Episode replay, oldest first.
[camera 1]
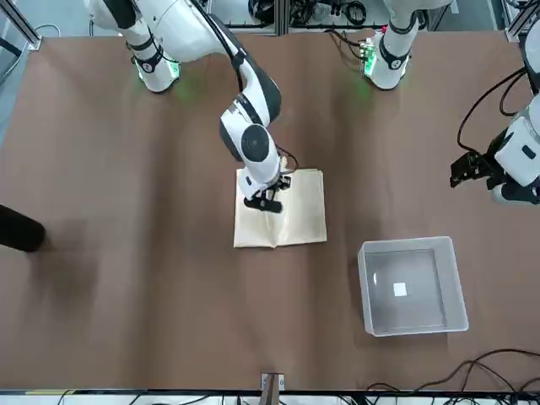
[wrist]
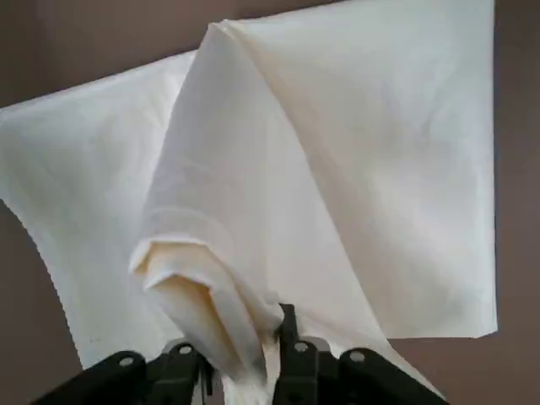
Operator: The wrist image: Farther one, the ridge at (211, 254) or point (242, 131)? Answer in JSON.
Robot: {"value": "point (242, 131)"}
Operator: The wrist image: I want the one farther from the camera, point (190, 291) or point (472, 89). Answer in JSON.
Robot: {"value": "point (472, 89)"}
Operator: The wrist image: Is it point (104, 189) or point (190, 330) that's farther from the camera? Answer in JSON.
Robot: {"value": "point (104, 189)"}
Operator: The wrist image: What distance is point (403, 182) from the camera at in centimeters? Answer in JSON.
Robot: {"value_cm": 23.2}
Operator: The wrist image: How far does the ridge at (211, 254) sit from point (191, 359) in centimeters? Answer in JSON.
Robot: {"value_cm": 3.4}
